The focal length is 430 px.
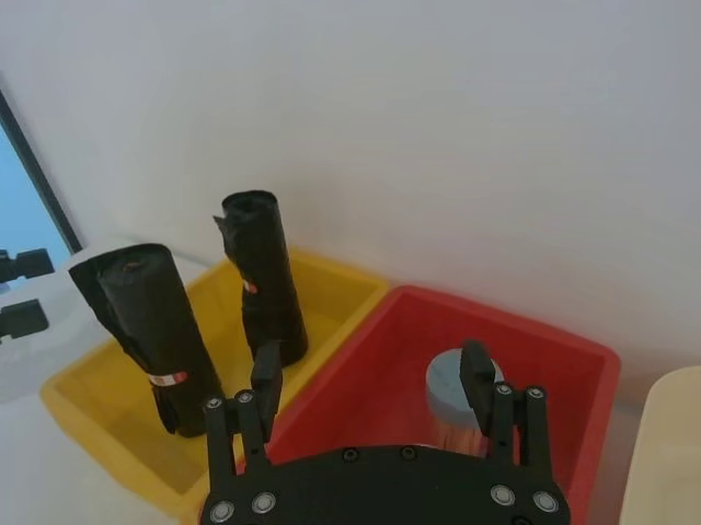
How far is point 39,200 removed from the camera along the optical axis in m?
0.74

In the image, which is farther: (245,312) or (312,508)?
(245,312)

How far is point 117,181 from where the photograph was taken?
0.59m

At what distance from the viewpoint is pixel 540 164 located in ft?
0.93

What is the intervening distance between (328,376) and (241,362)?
139 millimetres

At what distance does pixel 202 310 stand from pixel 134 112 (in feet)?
0.82

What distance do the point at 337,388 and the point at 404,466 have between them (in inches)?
8.59

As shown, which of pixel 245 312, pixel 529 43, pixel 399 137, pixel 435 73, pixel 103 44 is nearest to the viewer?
pixel 529 43

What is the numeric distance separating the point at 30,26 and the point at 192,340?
467 millimetres

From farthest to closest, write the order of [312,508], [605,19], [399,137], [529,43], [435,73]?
[399,137] > [435,73] > [529,43] > [605,19] > [312,508]

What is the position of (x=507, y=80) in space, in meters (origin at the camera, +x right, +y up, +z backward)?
(0.096, 0.114, -0.266)

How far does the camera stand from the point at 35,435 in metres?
0.38

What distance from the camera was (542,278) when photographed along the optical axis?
32.7 cm

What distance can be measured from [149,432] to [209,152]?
278 mm

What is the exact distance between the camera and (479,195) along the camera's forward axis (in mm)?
321

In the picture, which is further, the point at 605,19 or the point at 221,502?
the point at 605,19

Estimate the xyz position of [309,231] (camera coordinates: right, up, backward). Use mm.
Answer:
(-44, 32, -443)

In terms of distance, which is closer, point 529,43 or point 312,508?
point 312,508

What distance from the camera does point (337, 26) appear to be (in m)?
0.31

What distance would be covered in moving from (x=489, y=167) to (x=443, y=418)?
174 millimetres

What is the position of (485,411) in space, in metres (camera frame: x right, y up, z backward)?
(0.045, -0.050, -0.144)

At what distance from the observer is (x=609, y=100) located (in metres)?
0.24

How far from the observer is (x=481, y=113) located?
11.30 inches
